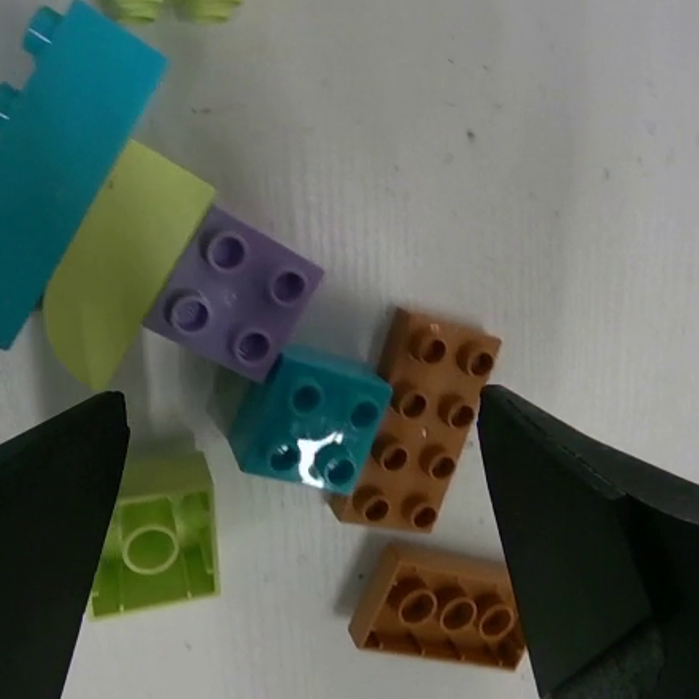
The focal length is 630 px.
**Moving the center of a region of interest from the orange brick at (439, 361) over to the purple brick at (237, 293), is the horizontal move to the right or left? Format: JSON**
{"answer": "left"}

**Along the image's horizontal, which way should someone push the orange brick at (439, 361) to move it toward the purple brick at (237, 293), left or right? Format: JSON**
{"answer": "left"}

